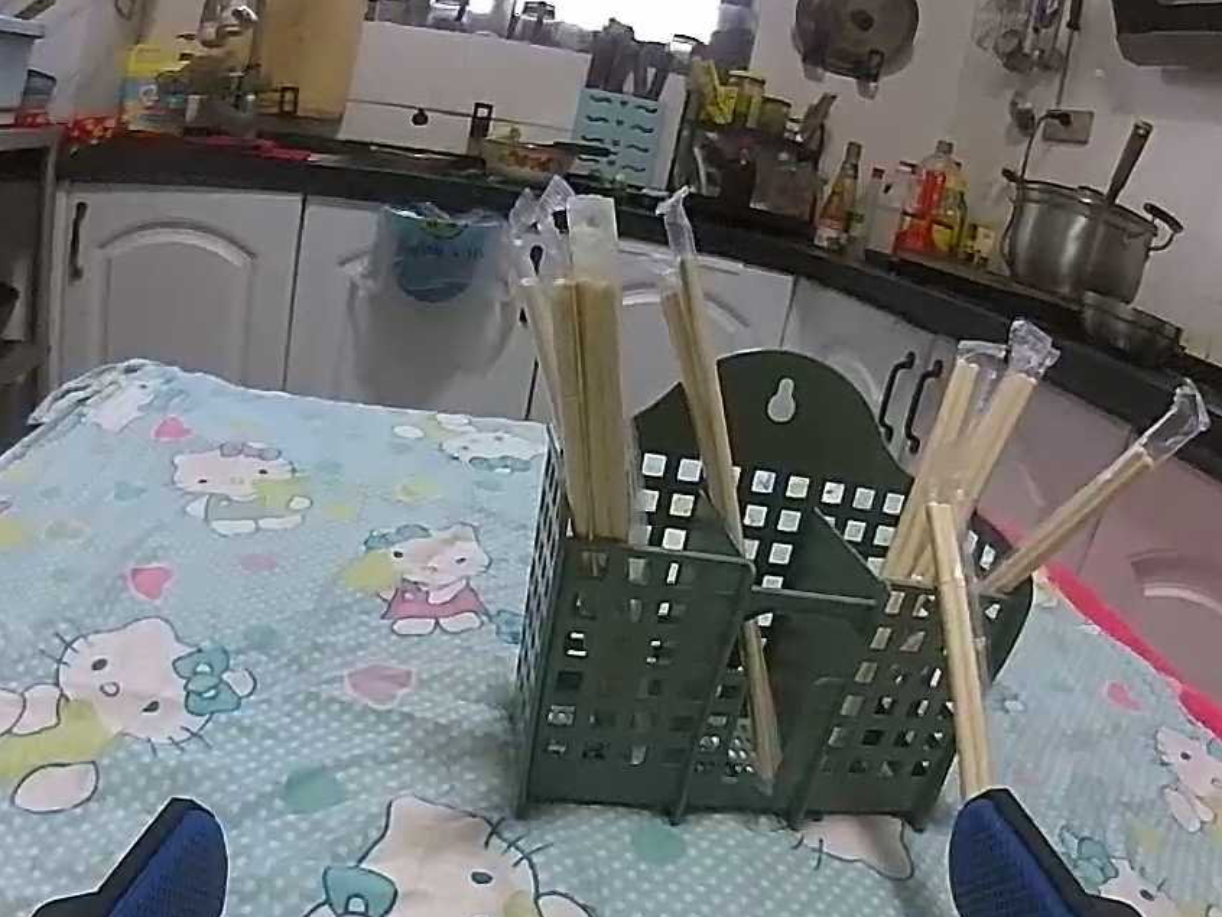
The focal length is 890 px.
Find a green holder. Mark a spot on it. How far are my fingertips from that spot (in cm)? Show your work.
Where the fingertips would meet: at (573, 804), depth: about 13.1 cm
Green holder: at (629, 652), depth: about 28.4 cm
Forward = object depth - fingertip depth = 28.4 - 13.1 = 15.3 cm
Right of the fingertips: about 1.8 cm
Down from the fingertips: about -0.9 cm
Straight-line distance = sqrt(forward^2 + right^2 + down^2) = sqrt(15.3^2 + 1.8^2 + (-0.9)^2) = 15.4 cm
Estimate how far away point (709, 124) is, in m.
1.698
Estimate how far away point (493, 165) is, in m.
1.583
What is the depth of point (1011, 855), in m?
0.092
